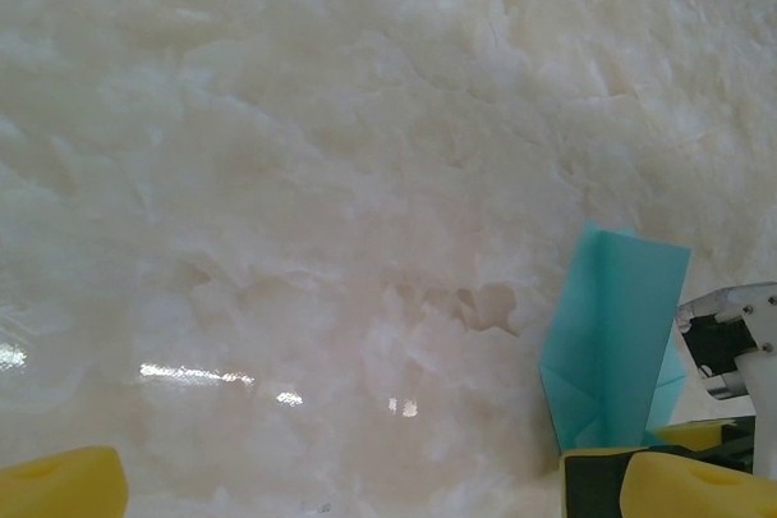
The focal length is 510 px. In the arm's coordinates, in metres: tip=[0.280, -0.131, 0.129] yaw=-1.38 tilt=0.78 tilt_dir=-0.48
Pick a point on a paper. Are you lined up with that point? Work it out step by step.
Paper: pixel (612, 372)
Spot straight below the gripper: (214, 413)
Error right in the image ≈ 0.215 m
Error up in the image ≈ 0.012 m
Image right, in the arm's axes = (cos(yaw), sin(yaw)) = (cos(-1.38), sin(-1.38)) = (0.190, -0.982)
Image up, in the arm's axes = (-sin(yaw), cos(yaw)) = (0.982, 0.190)
Move = error right * image right + error up * image up = 0.215 * (0.190, -0.982) + 0.012 * (0.982, 0.190) = (0.053, -0.209) m
Target = tip + move = (0.280, -0.131) + (0.053, -0.209) = (0.333, -0.340) m
Distance to move = sqrt(0.053^2 + (-0.209)^2) = 0.216 m
Lined up (within 0.02 m)? 0.216 >= 0.02, so no
